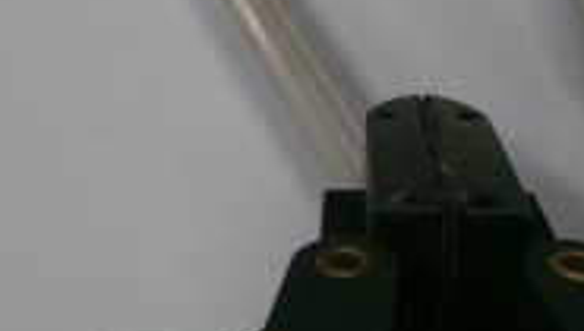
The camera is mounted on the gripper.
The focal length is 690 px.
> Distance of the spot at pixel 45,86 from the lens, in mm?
Its depth is about 156 mm.
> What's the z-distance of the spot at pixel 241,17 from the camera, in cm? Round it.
14 cm, roughly.
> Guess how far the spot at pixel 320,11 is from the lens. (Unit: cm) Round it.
15 cm.
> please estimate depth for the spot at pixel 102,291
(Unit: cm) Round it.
Its depth is about 14 cm.
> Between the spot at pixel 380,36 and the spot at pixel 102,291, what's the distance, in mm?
75 mm or so.
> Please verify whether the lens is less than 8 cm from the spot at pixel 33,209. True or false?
False.
